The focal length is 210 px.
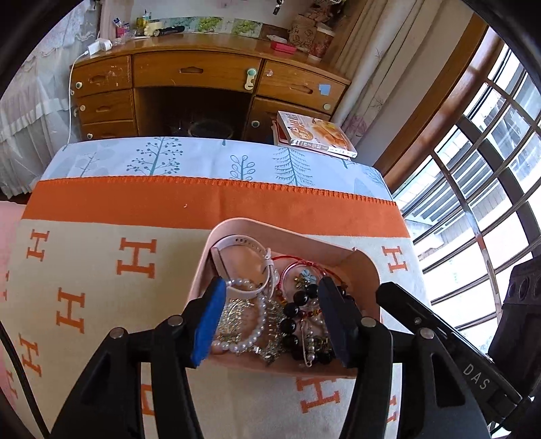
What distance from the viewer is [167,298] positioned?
178mm

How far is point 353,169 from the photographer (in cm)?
37.2

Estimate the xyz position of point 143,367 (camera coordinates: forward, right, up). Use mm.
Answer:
(136, -117, -129)

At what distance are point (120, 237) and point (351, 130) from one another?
0.919 m

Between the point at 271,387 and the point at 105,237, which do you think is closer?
the point at 271,387

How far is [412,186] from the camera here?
0.726m

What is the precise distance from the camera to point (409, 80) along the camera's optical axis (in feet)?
1.582

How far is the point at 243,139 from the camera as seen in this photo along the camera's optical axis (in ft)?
2.816

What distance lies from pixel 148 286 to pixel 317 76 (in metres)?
0.815

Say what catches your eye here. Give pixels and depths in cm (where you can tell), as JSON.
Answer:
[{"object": "pearl bracelet", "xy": [258, 324]}, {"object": "orange-and-cream H-patterned blanket", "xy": [101, 270], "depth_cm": 16.6}, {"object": "tree-print cloth", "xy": [203, 158], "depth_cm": 28.3}, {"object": "black bead bracelet", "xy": [298, 303]}, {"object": "pink tray", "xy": [367, 270], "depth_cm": 20.8}, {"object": "white watch band", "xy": [241, 244]}]

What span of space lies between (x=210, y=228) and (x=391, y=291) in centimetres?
19.0

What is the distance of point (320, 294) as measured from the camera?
112 millimetres

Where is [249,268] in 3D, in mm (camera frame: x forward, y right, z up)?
(215, -21, -41)

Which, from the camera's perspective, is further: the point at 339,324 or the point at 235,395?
the point at 235,395

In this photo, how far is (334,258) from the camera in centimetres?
22.3

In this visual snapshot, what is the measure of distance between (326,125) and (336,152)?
15.0 cm

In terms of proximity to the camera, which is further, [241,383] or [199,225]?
[199,225]

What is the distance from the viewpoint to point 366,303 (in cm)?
19.7
